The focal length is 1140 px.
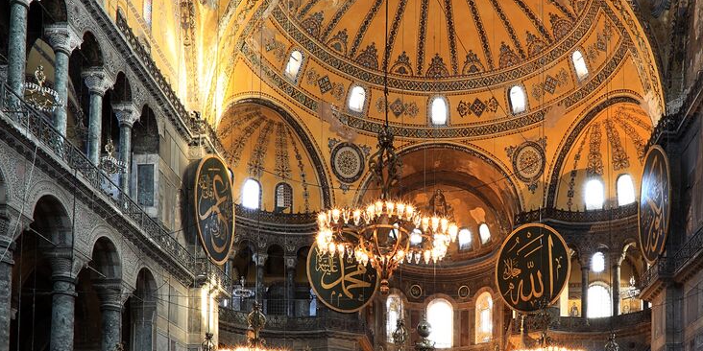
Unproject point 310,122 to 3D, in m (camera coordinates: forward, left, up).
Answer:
(33.46, 1.19, 1.57)

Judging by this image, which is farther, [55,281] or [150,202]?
[150,202]

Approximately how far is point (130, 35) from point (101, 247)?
398 cm

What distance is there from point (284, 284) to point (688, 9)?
52.6 ft

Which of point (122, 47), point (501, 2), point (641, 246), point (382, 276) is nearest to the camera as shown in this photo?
point (382, 276)

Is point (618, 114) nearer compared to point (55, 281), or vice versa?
point (55, 281)

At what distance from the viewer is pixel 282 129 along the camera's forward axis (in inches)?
1331

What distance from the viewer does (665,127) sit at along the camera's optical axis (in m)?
25.9

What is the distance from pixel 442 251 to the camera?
18.4 metres

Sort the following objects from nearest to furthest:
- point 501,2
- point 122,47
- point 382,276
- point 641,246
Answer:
point 382,276 < point 122,47 < point 641,246 < point 501,2

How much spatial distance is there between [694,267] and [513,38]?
38.5 ft

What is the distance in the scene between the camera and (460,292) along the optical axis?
131ft

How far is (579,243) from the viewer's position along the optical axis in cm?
3380

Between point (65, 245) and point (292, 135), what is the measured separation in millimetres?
15941

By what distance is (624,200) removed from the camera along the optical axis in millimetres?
33271

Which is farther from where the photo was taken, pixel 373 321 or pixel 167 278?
pixel 373 321

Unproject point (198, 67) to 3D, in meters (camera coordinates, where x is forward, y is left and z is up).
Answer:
(26.54, 3.53, 2.50)

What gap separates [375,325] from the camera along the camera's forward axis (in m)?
37.2

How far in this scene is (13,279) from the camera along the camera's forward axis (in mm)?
22828

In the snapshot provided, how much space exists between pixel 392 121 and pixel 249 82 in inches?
222

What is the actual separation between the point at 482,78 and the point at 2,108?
21263 mm

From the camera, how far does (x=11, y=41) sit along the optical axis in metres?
16.5

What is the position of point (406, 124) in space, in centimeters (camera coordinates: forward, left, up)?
(3515, -171, 159)
